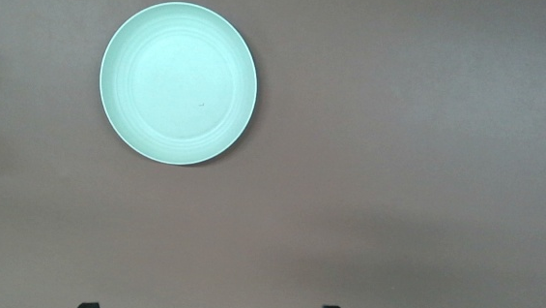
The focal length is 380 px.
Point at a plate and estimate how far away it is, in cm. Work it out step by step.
Position in the image: (177, 76)
Endpoints: (178, 2), (178, 164)
Size in pixels = 164 - 2 = 162 px
True size ≈ 23.0 cm
Depth = focal length · true size / size in pixels = 380 · 23.0 / 162 = 54.0 cm
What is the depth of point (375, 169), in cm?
57.2
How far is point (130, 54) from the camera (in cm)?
54.8
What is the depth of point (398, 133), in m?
0.56
